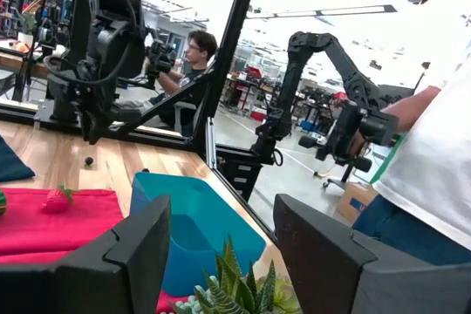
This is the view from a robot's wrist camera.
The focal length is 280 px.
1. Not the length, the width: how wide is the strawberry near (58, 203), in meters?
0.034
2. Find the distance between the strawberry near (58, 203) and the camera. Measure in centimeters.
38.8
